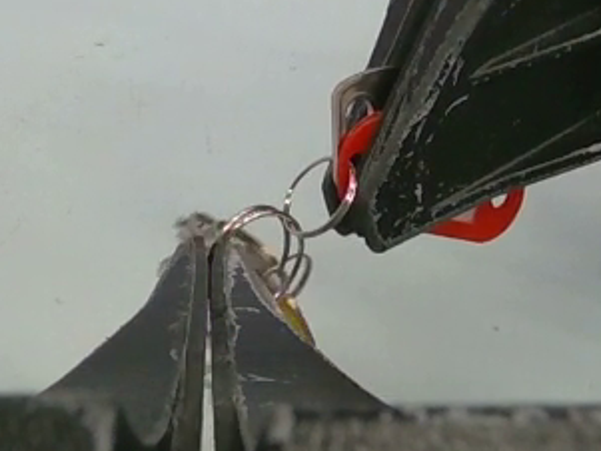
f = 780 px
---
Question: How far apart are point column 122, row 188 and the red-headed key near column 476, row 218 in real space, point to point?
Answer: 412 millimetres.

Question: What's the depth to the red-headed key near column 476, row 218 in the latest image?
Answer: 173 millimetres.

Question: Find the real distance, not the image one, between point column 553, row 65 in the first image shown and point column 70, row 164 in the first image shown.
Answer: 470 millimetres.

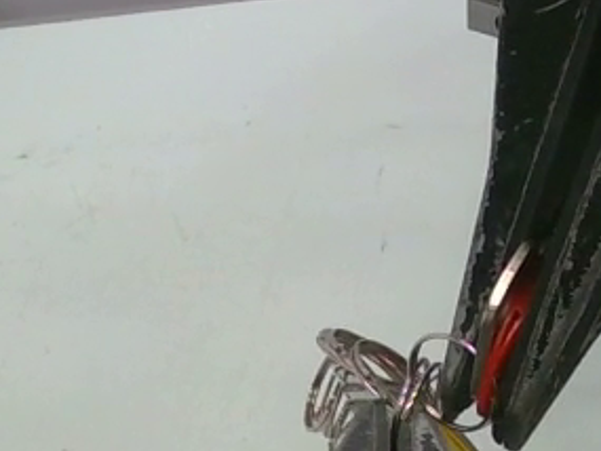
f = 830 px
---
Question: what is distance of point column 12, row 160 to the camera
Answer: 663 millimetres.

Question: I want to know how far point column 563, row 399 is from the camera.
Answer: 390 millimetres.

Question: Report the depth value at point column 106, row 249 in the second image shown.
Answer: 565 millimetres.

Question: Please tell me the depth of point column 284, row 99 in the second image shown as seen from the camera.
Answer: 618 millimetres.

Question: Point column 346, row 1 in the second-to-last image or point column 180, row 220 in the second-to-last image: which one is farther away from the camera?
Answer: Point column 346, row 1 in the second-to-last image.

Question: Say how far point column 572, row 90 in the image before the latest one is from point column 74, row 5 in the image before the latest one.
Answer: 653 millimetres.

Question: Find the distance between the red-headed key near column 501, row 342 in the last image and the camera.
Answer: 128 millimetres.

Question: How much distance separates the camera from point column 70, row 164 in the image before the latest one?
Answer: 573 millimetres.

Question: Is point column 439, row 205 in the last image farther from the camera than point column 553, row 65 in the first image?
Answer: Yes.

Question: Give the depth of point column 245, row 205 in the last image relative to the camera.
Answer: 554 millimetres.

